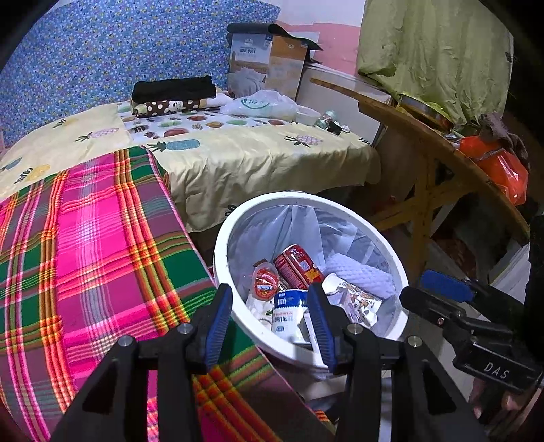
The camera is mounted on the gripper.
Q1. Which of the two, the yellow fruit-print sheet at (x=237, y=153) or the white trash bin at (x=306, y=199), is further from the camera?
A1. the yellow fruit-print sheet

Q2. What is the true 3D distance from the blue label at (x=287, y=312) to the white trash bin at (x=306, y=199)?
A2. 6.7 in

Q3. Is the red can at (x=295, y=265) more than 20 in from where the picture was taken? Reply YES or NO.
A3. NO

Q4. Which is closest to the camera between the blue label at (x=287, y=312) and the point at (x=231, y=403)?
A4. the point at (x=231, y=403)

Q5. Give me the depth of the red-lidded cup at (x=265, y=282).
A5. 10.4 in

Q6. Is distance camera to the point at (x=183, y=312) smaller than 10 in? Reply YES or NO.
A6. YES

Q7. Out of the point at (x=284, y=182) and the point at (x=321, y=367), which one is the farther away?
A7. the point at (x=284, y=182)

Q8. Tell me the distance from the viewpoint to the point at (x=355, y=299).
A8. 8.7 in

